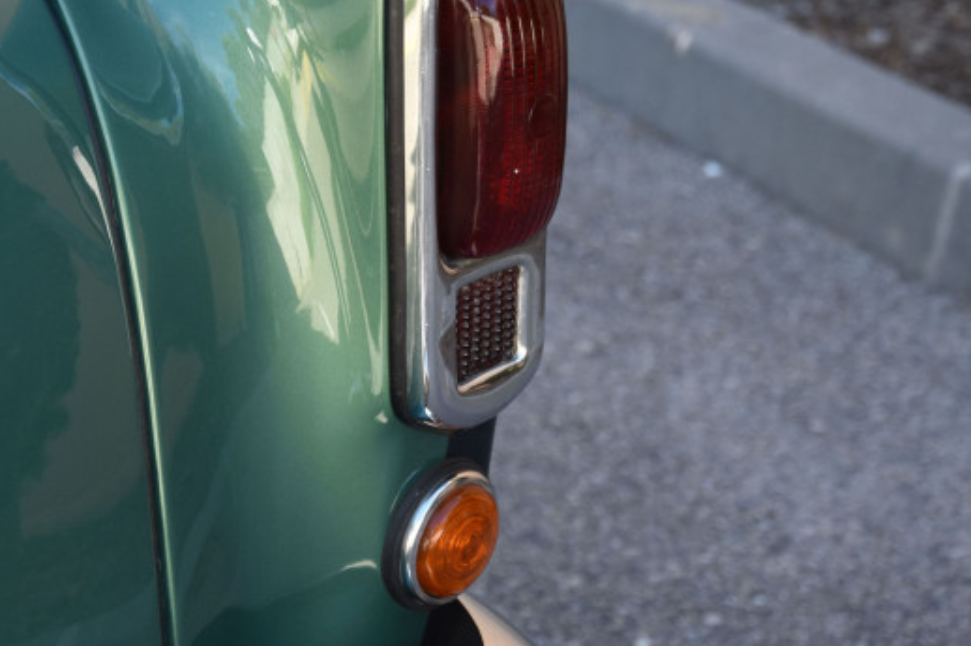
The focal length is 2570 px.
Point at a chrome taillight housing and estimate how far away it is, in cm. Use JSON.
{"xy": [473, 107], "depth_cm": 101.5}
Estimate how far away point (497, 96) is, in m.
1.02
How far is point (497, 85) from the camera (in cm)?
101.8
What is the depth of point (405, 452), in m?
1.04
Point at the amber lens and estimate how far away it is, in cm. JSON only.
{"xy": [458, 542], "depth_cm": 106.2}
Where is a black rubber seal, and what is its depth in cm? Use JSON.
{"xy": [394, 81], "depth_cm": 100.1}
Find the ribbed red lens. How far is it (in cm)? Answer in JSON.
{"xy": [501, 103], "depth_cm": 102.1}
